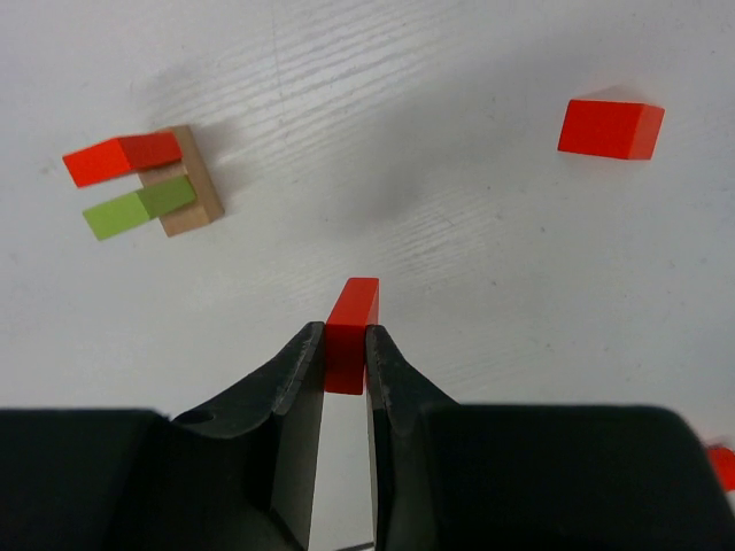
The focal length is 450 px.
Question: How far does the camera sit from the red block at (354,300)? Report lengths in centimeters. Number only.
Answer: 16.5

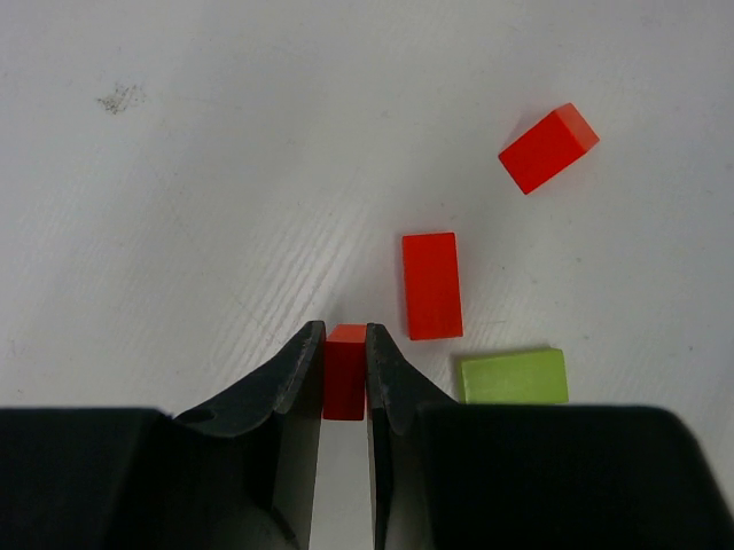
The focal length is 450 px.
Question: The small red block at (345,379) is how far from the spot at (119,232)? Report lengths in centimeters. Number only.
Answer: 15.4

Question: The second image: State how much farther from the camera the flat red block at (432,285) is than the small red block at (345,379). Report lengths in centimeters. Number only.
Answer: 7.8

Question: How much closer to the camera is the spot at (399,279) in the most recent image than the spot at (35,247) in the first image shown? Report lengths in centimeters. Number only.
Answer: 3.7

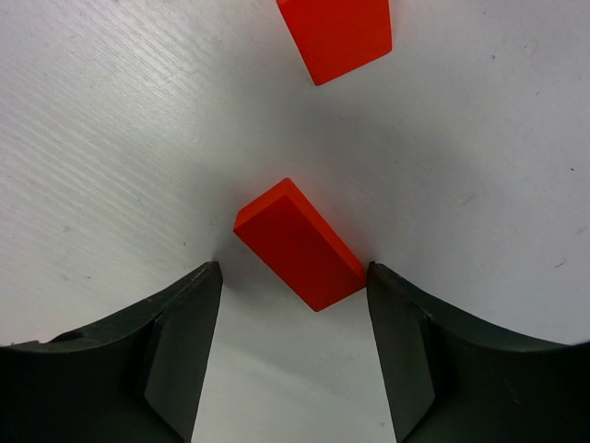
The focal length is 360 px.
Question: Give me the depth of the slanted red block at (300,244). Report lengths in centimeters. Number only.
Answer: 12.8

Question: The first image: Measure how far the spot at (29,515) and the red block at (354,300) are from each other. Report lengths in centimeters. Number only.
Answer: 13.7

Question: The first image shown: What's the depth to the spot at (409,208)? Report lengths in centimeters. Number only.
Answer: 24.3

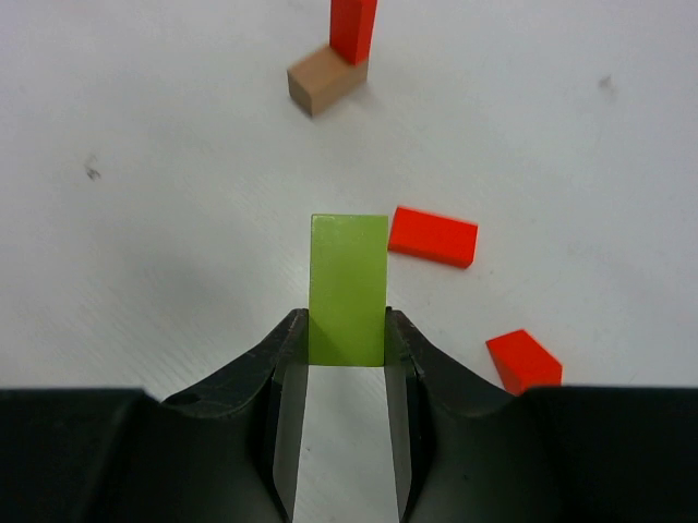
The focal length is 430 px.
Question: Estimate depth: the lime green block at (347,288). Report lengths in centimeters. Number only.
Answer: 14.0

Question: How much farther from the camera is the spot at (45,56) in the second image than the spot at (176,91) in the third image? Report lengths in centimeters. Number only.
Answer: 10.8

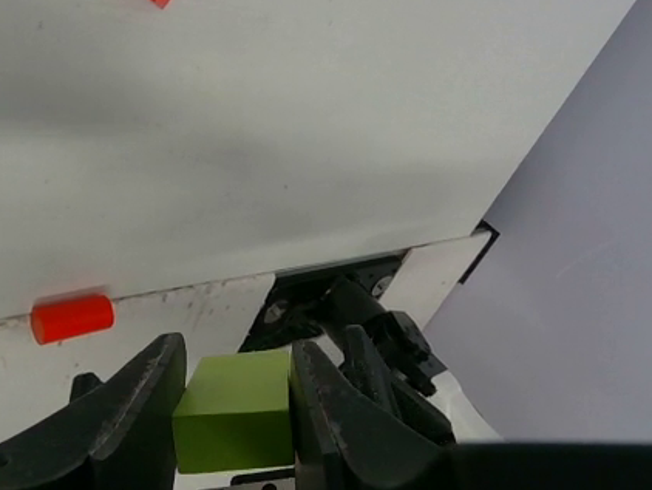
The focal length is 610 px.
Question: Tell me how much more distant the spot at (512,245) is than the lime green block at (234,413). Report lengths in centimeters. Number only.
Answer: 70.0

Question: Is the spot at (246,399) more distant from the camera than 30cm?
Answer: no

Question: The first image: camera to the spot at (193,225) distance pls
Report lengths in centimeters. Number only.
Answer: 22.7

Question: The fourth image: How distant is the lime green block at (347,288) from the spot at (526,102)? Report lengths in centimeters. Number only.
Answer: 23.4

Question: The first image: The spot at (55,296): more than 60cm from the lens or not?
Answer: no

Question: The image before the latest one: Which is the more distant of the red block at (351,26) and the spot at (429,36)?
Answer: spot at (429,36)

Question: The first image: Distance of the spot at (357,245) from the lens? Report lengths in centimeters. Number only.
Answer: 25.2

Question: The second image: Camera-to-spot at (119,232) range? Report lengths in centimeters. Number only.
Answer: 22.0

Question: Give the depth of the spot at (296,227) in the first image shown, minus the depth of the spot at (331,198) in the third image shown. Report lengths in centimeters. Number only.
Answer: 11.8

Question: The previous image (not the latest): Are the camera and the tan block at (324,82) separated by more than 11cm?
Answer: yes

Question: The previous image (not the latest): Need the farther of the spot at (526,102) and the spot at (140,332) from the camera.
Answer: spot at (526,102)

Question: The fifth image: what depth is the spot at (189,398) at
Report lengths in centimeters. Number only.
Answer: 13.0

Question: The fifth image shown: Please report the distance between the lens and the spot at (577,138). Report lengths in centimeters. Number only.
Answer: 75.0

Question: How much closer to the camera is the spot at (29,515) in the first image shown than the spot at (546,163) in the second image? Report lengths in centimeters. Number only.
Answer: 18.4

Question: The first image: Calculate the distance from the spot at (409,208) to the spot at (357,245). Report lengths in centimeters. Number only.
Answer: 3.5

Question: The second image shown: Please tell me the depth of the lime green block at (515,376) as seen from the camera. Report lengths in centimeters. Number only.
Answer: 21.1

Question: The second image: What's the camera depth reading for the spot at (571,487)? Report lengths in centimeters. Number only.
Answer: 3.0

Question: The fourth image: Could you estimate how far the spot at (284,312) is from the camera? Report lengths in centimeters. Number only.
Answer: 24.7

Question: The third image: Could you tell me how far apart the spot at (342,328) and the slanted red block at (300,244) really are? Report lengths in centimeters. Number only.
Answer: 6.0

